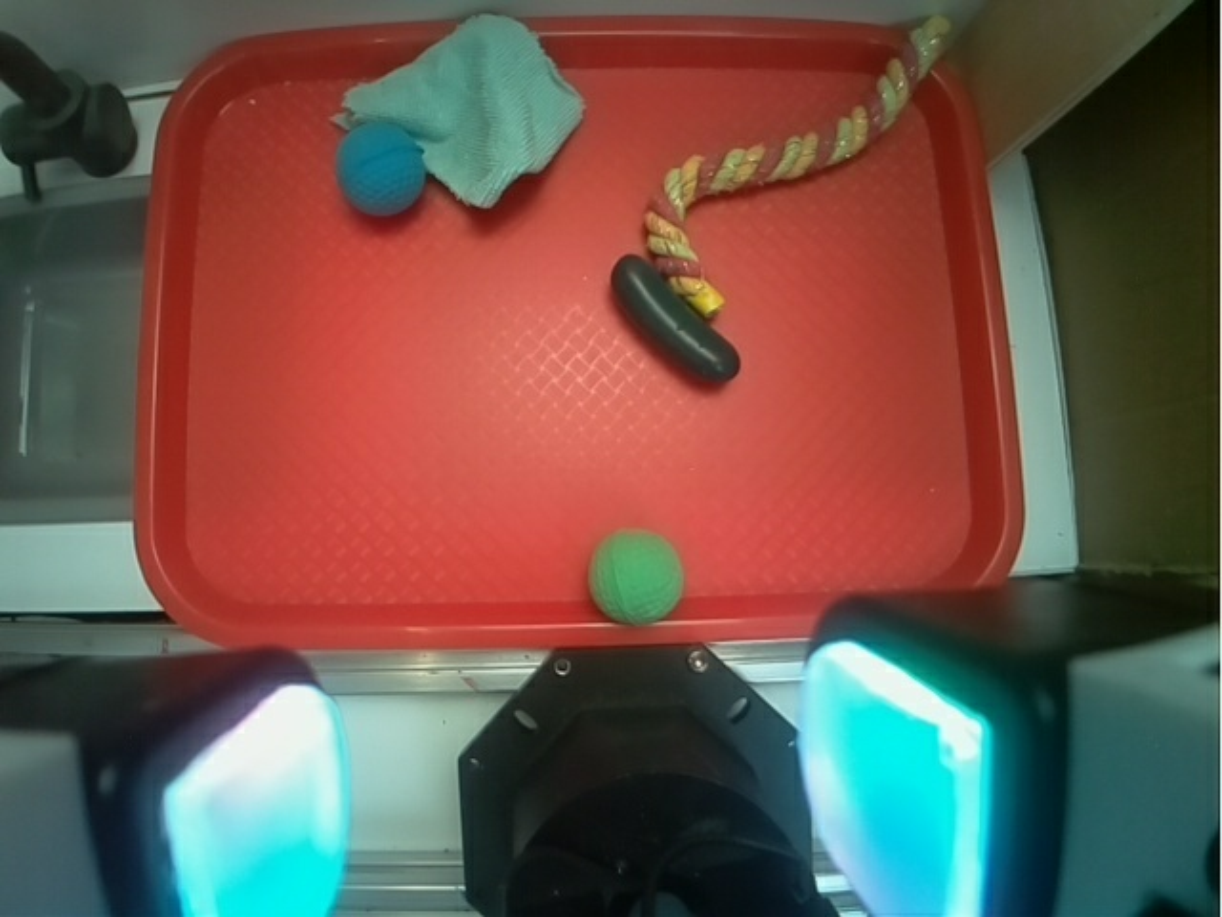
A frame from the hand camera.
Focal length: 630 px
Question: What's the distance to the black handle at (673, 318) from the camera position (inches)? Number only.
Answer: 10.8

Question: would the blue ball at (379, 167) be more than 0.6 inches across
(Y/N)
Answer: Y

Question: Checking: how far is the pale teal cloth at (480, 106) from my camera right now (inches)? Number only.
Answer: 11.0

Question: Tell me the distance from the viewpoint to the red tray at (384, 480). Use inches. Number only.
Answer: 11.3

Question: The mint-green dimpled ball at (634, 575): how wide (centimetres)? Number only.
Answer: 3.9

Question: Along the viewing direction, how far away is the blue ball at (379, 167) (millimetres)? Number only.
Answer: 264

